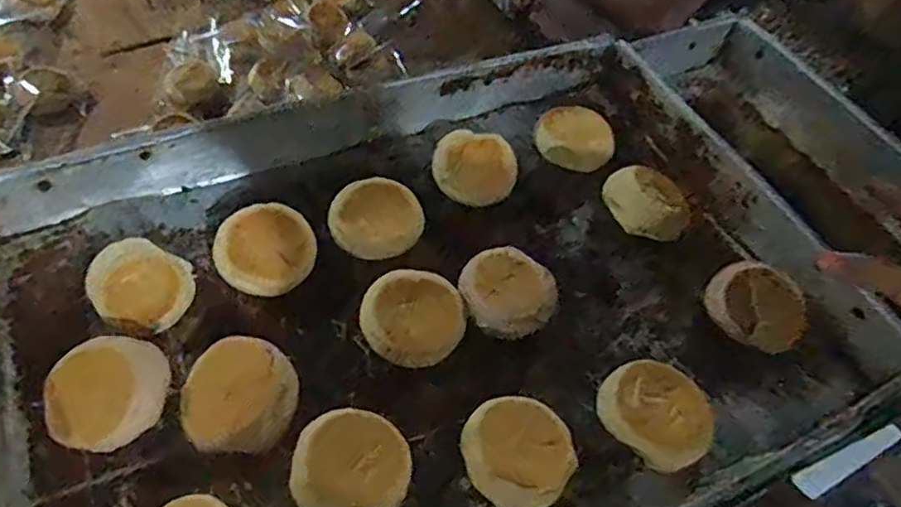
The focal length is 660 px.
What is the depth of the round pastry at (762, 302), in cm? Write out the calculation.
Edges: (703, 307), (808, 307)
True size ≈ 8.5 cm
Size in pixels = 808 - 703 = 105 px
Distance from the camera = focal length × true size / size in pixels = 660 × 8.5 / 105 = 53.4 cm
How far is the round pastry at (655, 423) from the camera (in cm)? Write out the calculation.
Edges: (610, 373), (707, 454)
True size ≈ 9.1 cm
Size in pixels = √((707 - 610)² + (454 - 373)²) = 126 px
Distance from the camera = focal length × true size / size in pixels = 660 × 9.1 / 126 = 47.7 cm
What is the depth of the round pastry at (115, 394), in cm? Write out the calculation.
Edges: (42, 393), (169, 393)
True size ≈ 8.7 cm
Size in pixels = 169 - 42 = 127 px
Distance from the camera = focal length × true size / size in pixels = 660 × 8.7 / 127 = 45.2 cm
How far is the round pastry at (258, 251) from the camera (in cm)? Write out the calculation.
Edges: (211, 251), (318, 251)
True size ≈ 8.6 cm
Size in pixels = 318 - 211 = 107 px
Distance from the camera = focal length × true size / size in pixels = 660 × 8.6 / 107 = 53.0 cm
